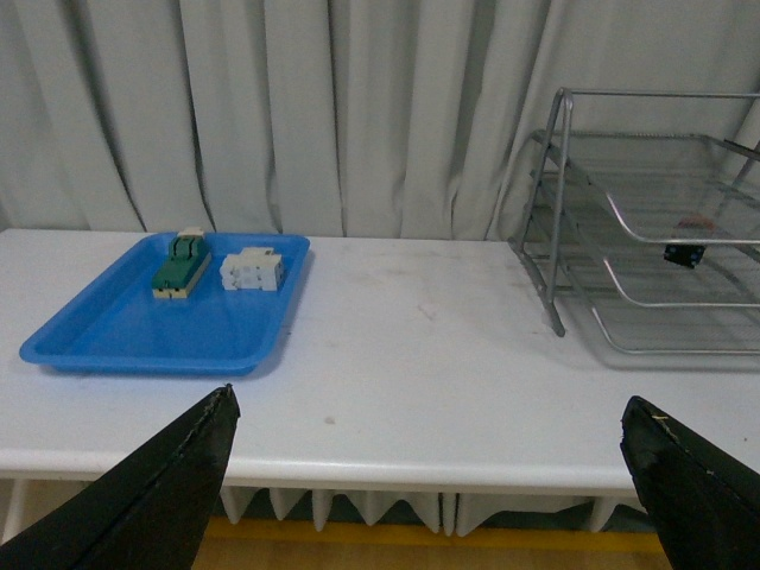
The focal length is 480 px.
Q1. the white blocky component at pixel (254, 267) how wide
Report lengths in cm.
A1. about 8.3 cm

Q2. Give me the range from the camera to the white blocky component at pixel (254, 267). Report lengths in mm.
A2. about 636 mm

